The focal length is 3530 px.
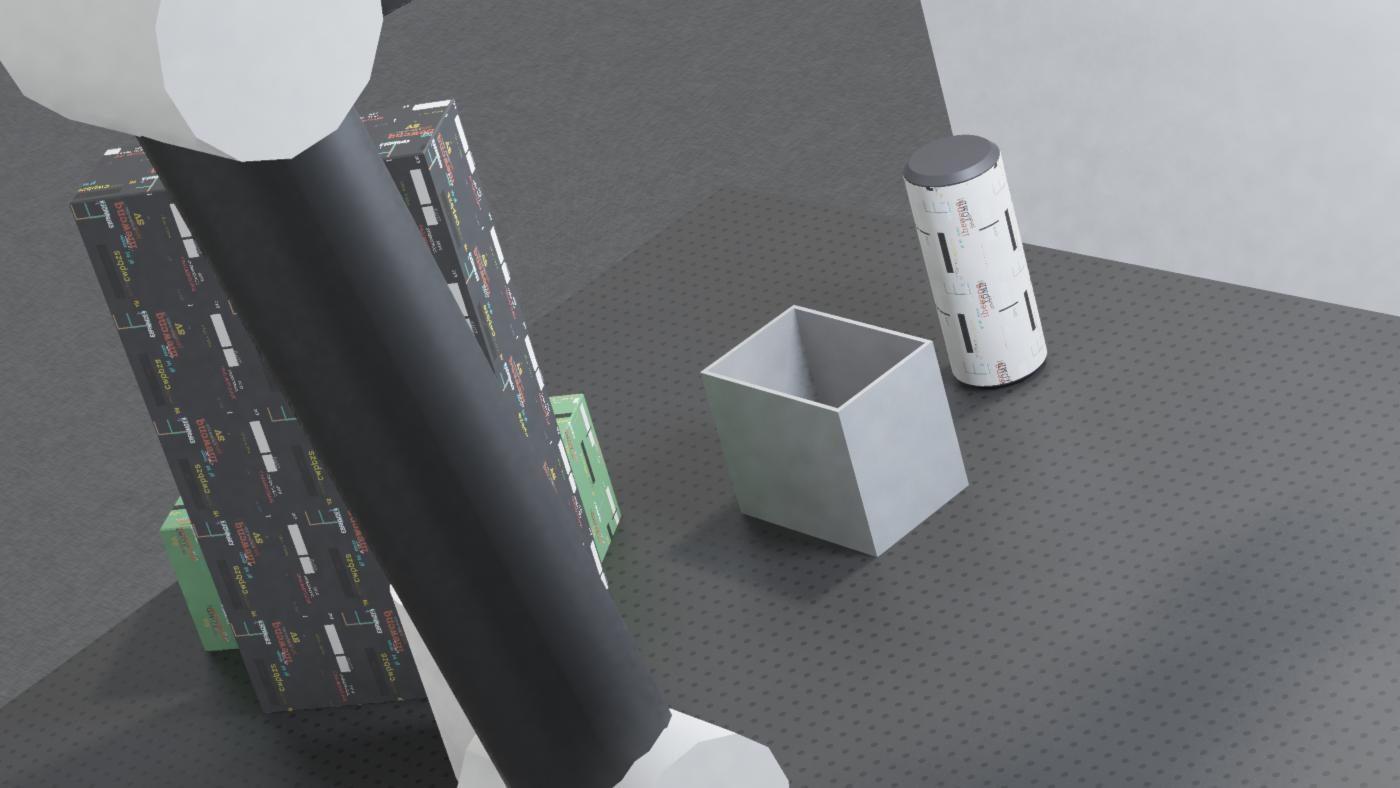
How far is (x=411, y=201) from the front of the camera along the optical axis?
164.5cm

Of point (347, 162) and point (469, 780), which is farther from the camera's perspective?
point (469, 780)

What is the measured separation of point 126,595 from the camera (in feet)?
12.83

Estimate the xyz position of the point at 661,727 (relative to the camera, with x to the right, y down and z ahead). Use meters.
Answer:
(-0.016, 0.136, 1.440)

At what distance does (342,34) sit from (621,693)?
0.32 m

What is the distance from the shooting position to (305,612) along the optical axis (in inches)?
70.41

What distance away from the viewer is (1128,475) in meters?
1.82

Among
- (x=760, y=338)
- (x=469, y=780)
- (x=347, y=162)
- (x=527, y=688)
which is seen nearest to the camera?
(x=347, y=162)

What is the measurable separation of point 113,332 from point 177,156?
3.30m

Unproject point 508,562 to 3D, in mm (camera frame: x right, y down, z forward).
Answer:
(-74, 65, 1358)

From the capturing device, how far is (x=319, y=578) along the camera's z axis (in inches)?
69.88

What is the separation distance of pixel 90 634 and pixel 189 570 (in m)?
2.03

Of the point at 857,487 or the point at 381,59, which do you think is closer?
the point at 857,487

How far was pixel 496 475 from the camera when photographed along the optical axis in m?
1.34

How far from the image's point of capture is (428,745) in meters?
1.77

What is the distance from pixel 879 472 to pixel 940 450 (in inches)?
1.78

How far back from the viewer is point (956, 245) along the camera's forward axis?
187.9cm
